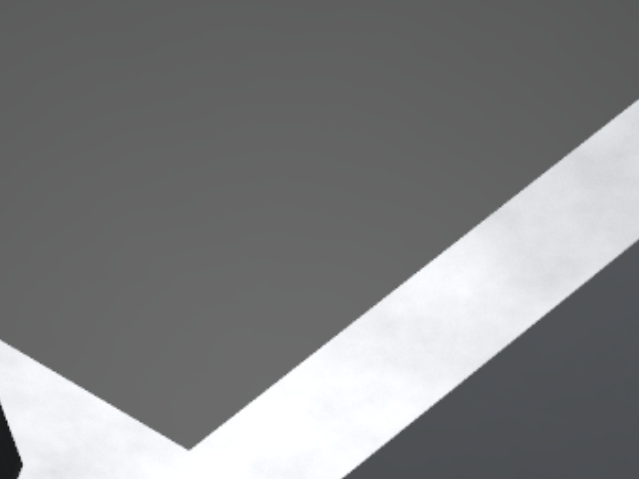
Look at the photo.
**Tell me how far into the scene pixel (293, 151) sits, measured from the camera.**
40.0 cm.

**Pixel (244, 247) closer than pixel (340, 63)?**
Nope.

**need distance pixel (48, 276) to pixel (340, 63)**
18.9 cm.

